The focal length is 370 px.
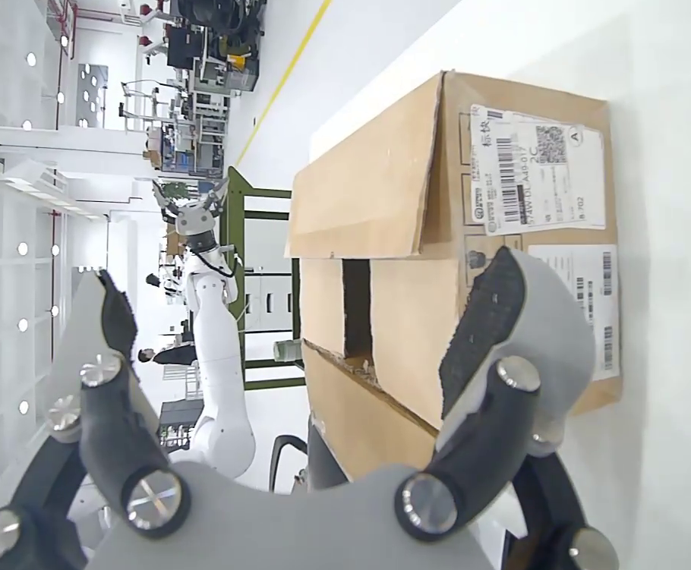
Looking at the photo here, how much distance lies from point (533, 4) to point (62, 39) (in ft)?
25.67

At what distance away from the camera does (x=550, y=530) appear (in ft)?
0.24

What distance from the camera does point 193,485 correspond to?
57 millimetres

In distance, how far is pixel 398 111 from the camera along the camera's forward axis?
269 mm

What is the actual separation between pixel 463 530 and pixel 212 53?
16.757 feet

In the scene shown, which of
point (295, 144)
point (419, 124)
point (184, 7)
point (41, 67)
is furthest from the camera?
point (41, 67)

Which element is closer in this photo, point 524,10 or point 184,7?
point 524,10

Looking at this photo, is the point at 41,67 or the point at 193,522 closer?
the point at 193,522

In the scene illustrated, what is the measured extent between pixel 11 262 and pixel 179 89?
150.09 inches

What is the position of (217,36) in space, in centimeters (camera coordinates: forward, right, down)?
(384.2, -151.9, -293.6)

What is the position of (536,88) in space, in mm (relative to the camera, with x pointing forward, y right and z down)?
(250, 134, -138)

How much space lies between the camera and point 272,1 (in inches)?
146.56

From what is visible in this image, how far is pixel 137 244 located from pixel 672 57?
701.9cm

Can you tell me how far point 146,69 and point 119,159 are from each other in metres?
1.62

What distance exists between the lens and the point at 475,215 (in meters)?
0.23

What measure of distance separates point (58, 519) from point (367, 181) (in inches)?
11.04

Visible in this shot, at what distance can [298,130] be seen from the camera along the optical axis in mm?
2902

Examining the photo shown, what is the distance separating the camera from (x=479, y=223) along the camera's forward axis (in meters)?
0.23

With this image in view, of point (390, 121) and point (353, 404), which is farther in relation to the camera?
point (353, 404)

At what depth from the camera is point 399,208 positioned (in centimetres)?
25.5

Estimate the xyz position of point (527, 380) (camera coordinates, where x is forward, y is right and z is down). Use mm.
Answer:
(75, 35, 19)

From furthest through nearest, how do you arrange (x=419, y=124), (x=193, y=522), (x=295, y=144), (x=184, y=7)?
(x=184, y=7)
(x=295, y=144)
(x=419, y=124)
(x=193, y=522)

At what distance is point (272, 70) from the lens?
3.62 metres
